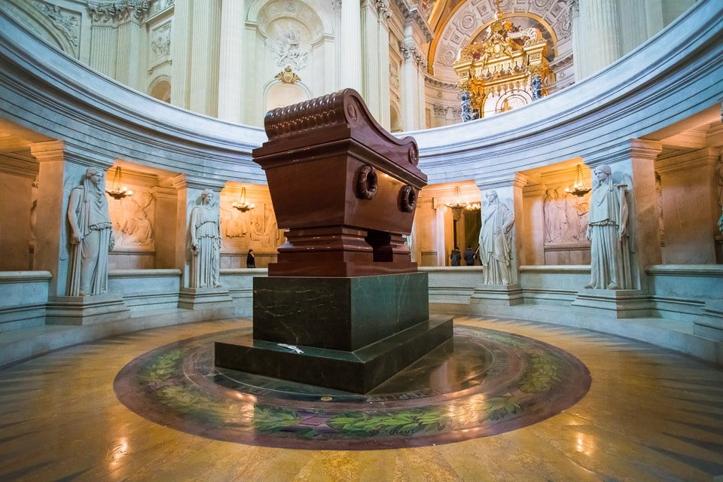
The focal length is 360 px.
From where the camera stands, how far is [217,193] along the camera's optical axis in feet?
26.1

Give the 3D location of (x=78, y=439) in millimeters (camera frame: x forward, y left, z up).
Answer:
(1961, 1521, -1067)

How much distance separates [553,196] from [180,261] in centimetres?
859

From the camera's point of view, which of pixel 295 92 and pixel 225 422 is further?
pixel 295 92

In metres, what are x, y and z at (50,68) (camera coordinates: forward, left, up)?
(4.94, 4.22, 2.33)

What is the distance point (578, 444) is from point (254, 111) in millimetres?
13365

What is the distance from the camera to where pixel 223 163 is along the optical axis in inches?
320

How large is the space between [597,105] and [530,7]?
16.6 metres

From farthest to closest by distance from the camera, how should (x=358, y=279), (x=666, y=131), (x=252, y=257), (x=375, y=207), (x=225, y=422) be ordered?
1. (x=252, y=257)
2. (x=666, y=131)
3. (x=375, y=207)
4. (x=358, y=279)
5. (x=225, y=422)

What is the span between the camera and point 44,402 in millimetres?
2551

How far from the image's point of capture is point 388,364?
275cm

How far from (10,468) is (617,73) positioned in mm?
8220

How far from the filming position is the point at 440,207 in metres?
10.2

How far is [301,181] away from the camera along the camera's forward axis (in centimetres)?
300

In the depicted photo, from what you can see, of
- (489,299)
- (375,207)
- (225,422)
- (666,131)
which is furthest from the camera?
(489,299)

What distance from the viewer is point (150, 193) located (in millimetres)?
8734

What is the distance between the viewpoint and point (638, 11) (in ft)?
28.6

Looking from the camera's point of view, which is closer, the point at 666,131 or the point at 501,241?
the point at 666,131

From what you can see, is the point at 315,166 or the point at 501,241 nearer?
the point at 315,166

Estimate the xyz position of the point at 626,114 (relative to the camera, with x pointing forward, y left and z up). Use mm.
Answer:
(5742, -4181, 1987)

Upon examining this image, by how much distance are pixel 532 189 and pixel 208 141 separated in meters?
7.54

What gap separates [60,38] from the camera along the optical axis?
14148 millimetres

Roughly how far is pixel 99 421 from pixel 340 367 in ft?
4.86
